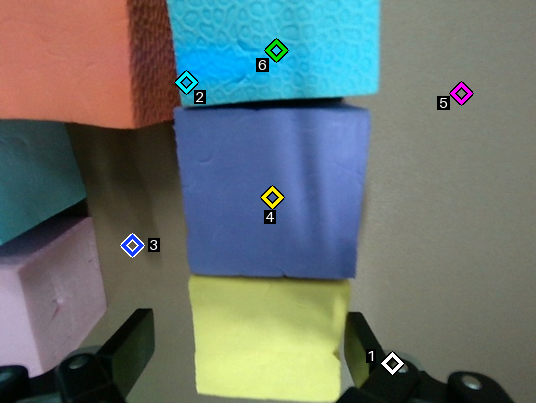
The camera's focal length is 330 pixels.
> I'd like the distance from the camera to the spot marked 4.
0.109 m
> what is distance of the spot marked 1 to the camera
0.106 m
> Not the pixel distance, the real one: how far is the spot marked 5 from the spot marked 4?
0.105 m
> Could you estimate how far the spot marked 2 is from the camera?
0.094 m
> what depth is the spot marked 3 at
0.184 m
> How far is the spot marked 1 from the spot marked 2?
0.110 m
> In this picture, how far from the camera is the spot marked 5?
0.145 m
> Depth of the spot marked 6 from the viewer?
0.090 m
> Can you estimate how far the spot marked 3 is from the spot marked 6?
0.139 m
